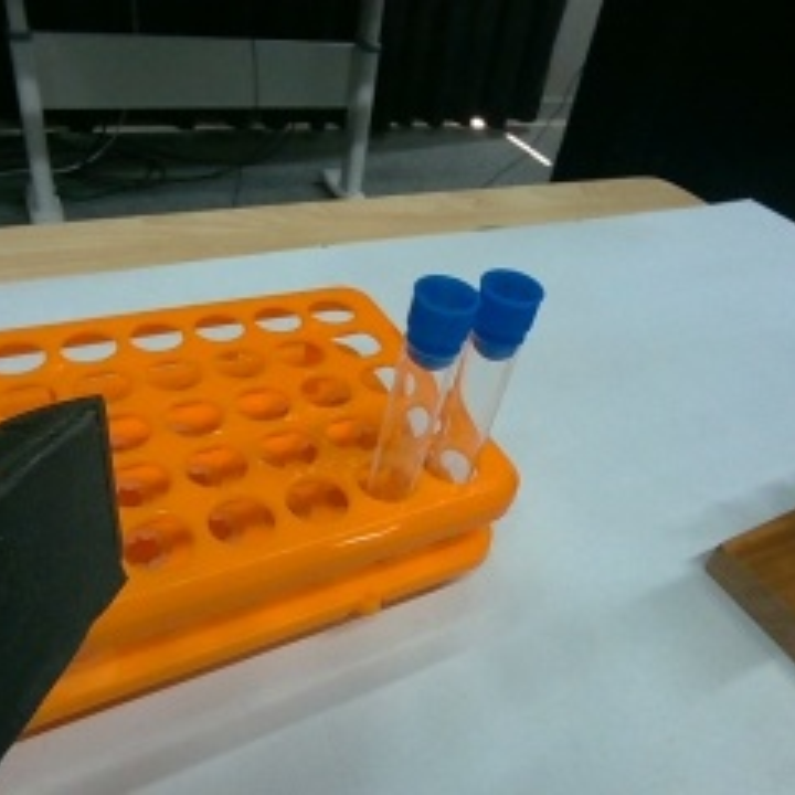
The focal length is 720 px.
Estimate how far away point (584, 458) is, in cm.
31.5
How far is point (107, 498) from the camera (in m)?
0.082
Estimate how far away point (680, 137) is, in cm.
142.3
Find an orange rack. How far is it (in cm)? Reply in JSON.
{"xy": [243, 382], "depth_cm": 24.1}
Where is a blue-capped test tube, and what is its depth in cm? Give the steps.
Location: (445, 299)
Edge pixels: (391, 381), (446, 395)
Apparent span = sqrt((446 - 391)**2 + (395 - 381)**2) = 57 px
True span ~ 1.5 cm
Depth = focal length * true span / apparent span = 720 * 1.5 / 57 = 18.9 cm
